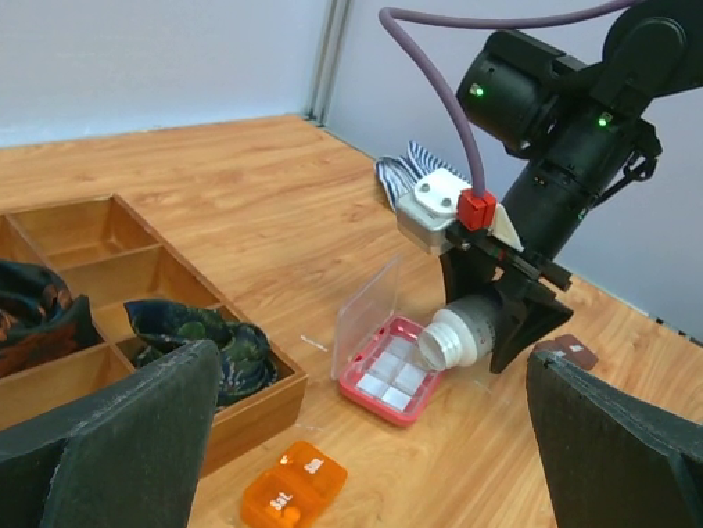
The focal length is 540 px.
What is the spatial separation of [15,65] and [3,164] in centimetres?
11.0

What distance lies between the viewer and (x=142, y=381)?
0.11 metres

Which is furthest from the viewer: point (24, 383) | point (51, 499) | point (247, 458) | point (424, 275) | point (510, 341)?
point (424, 275)

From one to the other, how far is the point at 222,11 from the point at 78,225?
0.42 meters

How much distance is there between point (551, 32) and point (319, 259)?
44.7cm

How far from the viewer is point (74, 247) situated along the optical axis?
474 mm

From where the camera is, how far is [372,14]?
34.34 inches

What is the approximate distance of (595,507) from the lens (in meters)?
0.10

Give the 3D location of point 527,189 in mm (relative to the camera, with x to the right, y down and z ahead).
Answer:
(125, -53, 382)

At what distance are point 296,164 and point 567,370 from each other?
26.07 inches

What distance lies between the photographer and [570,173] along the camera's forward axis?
36.9 cm

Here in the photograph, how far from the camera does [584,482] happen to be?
0.10 m

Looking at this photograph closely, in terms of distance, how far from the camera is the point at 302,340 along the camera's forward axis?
454 millimetres

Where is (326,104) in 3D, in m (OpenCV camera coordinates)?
(-0.043, -0.281, 0.974)

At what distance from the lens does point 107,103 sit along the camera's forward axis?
0.69 meters

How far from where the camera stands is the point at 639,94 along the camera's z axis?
34.5 cm

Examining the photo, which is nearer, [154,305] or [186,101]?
[154,305]

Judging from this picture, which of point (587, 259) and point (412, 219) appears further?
point (587, 259)

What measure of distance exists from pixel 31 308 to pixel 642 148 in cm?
41.6

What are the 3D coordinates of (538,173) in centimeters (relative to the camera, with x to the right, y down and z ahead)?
(13.2, -6.3, 37.9)

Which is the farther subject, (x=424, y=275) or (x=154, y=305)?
(x=424, y=275)

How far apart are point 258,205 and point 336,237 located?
97 mm

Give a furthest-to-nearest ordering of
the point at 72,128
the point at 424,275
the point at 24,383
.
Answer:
the point at 72,128
the point at 424,275
the point at 24,383
